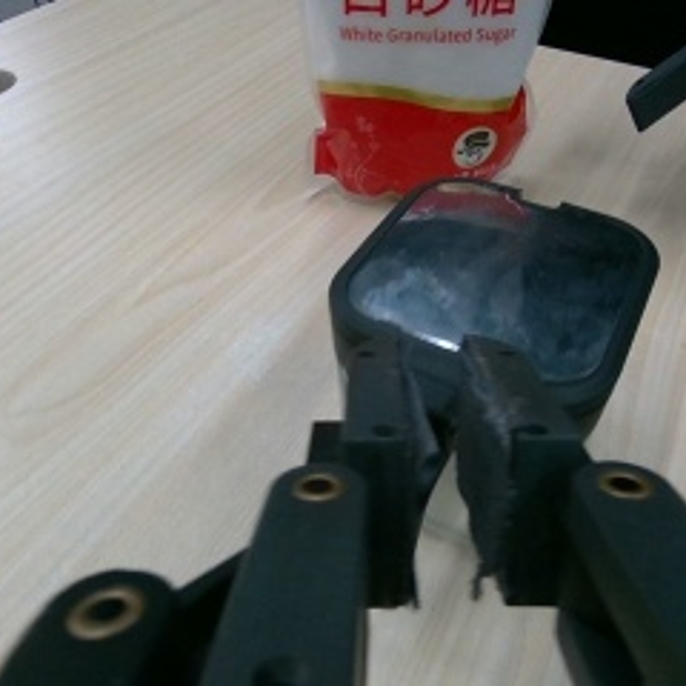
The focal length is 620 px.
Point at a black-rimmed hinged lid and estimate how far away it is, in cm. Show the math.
Location: (498, 267)
Opposite edges: (346, 264), (630, 343)
Span in the image = √((630 − 346)² + (343 − 264)²) = 295 px
Actual span ≈ 7.1 cm
Depth = focal length × actual span ÷ span in the image = 620 × 7.1 ÷ 295 = 14.9 cm
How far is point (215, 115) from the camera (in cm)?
39.1
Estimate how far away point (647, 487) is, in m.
0.070
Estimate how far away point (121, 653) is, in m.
0.052
